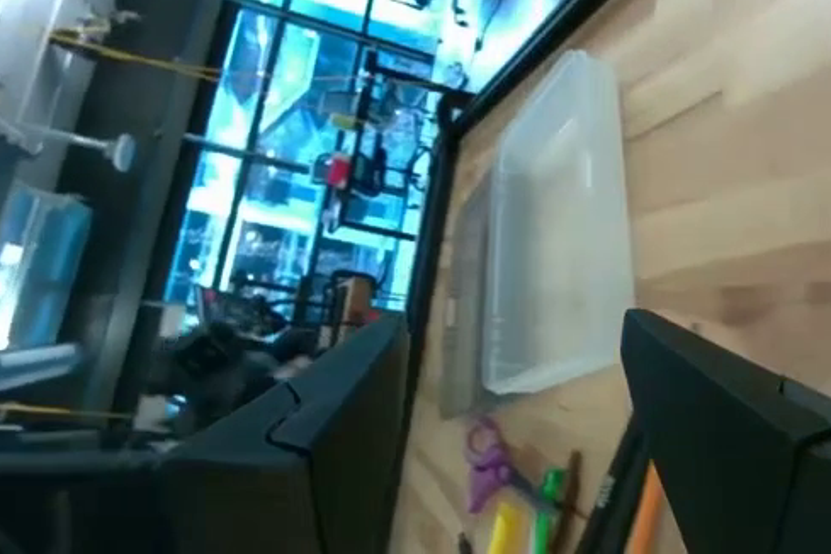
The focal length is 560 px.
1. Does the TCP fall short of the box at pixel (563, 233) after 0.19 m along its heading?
yes
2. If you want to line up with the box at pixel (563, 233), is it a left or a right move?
right
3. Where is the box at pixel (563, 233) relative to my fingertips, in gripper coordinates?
0.053 m to the right, 0.078 m down and 0.288 m forward
